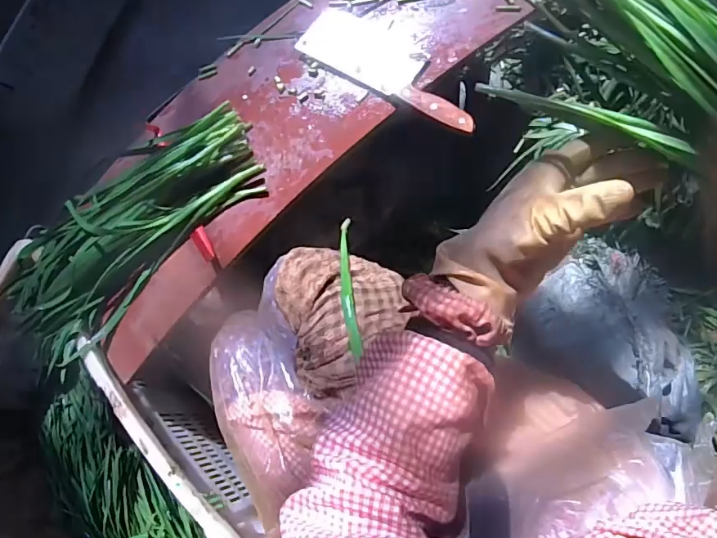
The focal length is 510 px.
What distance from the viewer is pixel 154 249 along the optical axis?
0.619 metres

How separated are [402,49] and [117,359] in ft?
1.809

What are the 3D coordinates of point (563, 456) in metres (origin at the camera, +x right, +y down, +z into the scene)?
(0.156, 0.151, 0.355)

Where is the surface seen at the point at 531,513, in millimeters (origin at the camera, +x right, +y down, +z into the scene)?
(118, 181, 324)

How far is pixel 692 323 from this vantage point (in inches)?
29.30

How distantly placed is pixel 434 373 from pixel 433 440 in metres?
0.045

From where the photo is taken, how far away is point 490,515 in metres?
0.329

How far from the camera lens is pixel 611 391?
22.90 inches

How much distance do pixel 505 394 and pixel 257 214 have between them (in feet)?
1.209

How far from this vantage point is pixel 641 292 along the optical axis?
0.717m

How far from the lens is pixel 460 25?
2.021ft

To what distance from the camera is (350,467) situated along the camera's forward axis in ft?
0.989

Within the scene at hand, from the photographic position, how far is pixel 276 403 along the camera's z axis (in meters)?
0.462

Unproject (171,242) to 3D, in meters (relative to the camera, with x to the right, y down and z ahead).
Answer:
(-0.245, -0.034, 0.620)

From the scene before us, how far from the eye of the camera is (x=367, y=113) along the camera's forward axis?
2.025 feet

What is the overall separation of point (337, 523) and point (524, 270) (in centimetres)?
21.1
